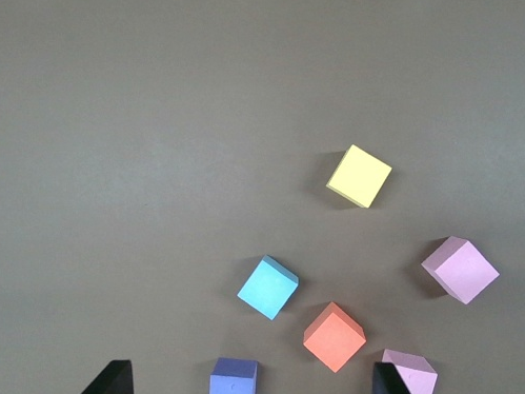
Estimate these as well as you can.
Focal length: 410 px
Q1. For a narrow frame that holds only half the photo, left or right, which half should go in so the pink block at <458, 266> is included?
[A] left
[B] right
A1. [B]

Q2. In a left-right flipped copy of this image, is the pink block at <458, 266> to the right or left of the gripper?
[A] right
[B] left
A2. [B]

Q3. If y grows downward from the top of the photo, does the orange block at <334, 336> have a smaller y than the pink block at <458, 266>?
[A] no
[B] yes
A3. [A]

